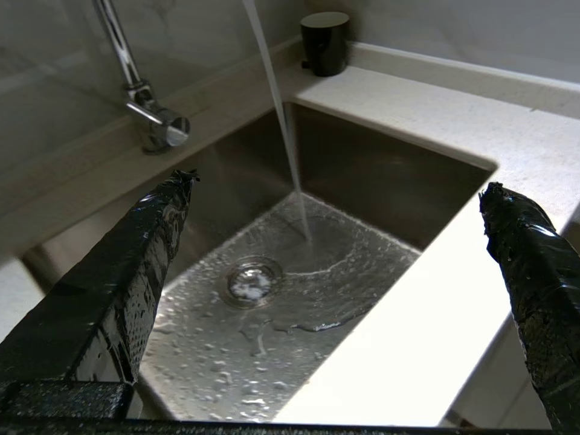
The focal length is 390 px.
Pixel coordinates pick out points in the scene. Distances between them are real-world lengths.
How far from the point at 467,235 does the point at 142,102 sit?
470 mm

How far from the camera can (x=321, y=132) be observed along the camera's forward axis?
72.7cm

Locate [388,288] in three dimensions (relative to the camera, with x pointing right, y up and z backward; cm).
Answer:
(16.0, -11.7, -64.3)

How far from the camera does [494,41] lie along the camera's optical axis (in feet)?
1.993

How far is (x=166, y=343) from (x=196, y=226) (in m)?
0.201

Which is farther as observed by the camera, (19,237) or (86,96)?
(86,96)

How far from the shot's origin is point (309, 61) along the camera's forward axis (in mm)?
769

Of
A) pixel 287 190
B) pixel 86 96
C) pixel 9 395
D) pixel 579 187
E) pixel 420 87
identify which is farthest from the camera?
pixel 287 190

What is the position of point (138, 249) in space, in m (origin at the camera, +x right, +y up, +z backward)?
(-0.037, -0.008, -0.098)

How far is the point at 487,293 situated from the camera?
0.370 metres

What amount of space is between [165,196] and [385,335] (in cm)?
28.3

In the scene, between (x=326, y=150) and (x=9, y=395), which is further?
(x=326, y=150)

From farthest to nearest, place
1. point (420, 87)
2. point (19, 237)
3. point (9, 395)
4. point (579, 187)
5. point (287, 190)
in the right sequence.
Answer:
point (287, 190), point (420, 87), point (19, 237), point (579, 187), point (9, 395)

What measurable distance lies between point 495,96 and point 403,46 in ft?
0.620

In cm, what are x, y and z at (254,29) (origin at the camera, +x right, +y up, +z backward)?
(-4.5, 23.9, -50.9)

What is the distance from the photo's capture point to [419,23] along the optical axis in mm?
675

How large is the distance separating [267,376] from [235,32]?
59.5cm

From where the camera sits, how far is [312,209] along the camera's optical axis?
31.68 inches

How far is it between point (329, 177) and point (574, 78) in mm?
408

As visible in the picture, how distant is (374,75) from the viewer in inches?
29.56

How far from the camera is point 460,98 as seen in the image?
0.655 m

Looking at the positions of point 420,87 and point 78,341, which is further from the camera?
point 420,87

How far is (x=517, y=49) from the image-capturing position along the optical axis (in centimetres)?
59.1
